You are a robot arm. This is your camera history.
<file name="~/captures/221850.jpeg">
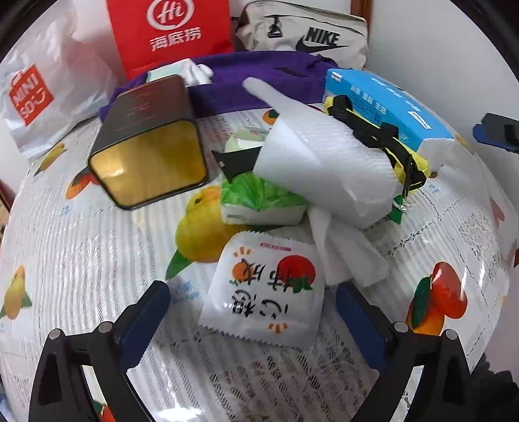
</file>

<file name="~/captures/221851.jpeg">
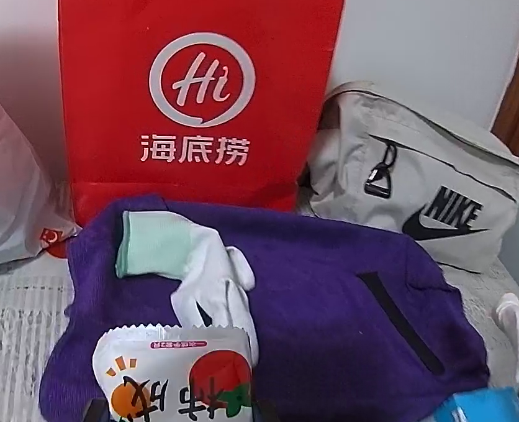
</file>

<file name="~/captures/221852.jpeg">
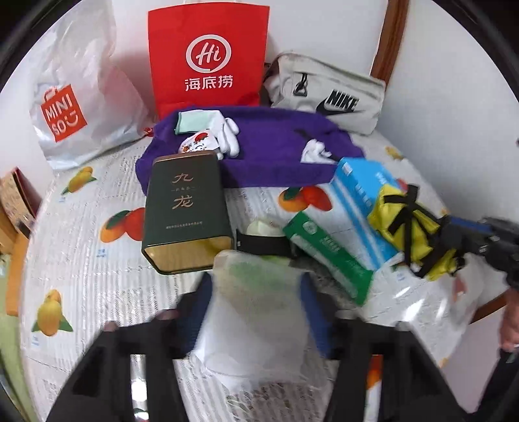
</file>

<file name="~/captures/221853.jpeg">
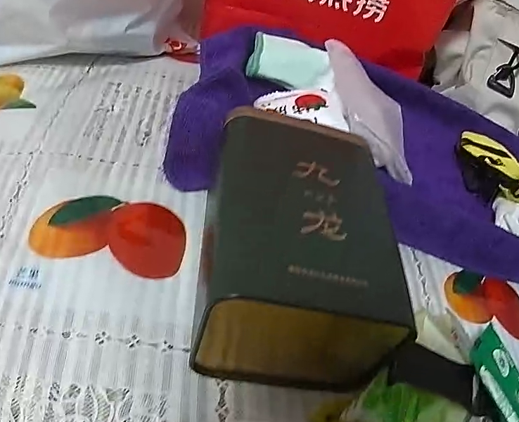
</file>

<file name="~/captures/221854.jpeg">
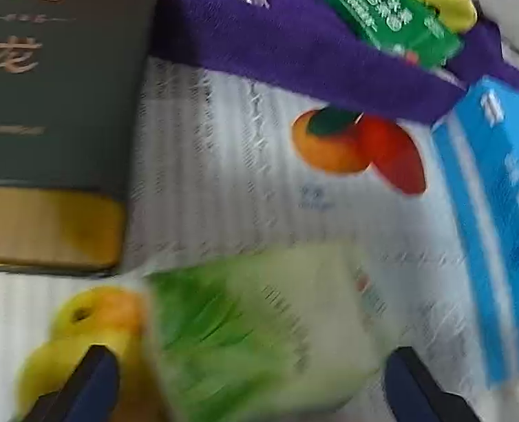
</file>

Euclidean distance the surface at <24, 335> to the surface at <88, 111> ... 79 mm
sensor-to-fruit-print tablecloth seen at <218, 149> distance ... 182 mm
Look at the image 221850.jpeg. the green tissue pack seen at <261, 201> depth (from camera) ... 127 mm
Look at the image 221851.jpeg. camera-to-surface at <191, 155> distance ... 338 mm
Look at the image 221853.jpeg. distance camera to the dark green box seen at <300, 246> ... 155 mm
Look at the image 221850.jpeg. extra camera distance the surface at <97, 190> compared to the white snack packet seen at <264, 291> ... 51 mm
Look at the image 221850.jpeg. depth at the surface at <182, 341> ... 92 mm
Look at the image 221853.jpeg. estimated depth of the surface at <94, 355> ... 166 mm
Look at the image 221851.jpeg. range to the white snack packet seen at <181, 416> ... 99 mm
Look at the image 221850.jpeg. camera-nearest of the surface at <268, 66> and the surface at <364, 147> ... The surface at <364, 147>
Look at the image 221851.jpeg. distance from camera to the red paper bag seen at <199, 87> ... 302 mm
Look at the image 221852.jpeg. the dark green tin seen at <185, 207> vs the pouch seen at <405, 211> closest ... The pouch
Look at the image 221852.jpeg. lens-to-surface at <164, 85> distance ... 290 mm
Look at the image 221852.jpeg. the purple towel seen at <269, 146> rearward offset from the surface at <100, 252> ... 147 mm
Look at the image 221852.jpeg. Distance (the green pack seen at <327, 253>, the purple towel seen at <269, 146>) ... 221 mm
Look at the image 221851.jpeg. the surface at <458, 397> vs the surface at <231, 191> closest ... The surface at <458, 397>
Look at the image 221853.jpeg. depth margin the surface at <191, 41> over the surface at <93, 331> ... 230 mm
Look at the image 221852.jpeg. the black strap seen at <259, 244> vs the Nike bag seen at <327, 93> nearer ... The black strap
